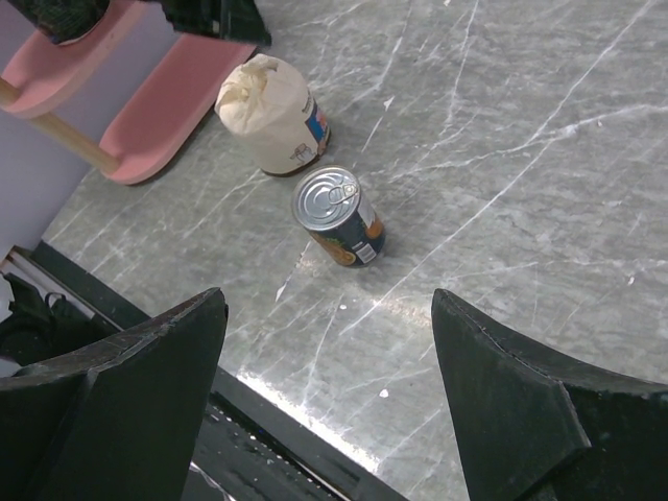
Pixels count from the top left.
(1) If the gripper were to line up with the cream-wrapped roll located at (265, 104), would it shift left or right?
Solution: left
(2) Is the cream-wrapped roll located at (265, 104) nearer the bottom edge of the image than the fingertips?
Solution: No.
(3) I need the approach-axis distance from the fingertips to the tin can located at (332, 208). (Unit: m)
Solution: 0.210 metres in the pointing direction.
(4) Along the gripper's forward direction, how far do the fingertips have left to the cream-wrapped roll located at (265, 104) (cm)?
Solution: Around 35.5 centimetres forward.
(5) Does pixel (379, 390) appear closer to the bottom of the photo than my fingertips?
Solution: Yes.
